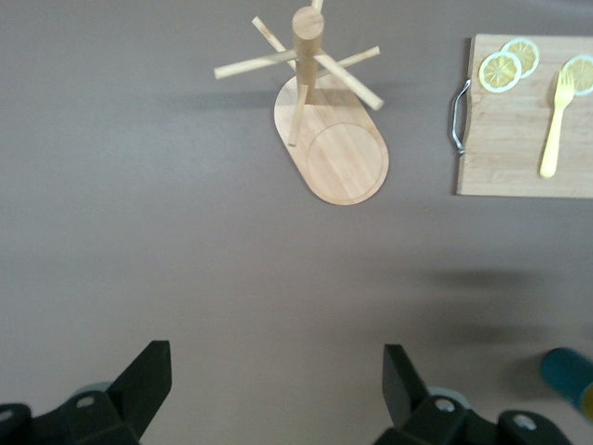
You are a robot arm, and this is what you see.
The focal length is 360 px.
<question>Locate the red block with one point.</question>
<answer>The camera can't see the red block from here.</answer>
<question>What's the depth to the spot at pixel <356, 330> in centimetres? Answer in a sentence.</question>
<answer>The spot at pixel <356, 330> sits 62.0 centimeters from the camera.</answer>
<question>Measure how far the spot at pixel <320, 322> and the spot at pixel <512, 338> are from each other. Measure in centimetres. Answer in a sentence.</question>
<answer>Going straight from the spot at pixel <320, 322> to the spot at pixel <512, 338> covers 33.6 centimeters.</answer>
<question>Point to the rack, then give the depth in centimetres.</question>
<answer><321, 120>, 56.2 centimeters</answer>
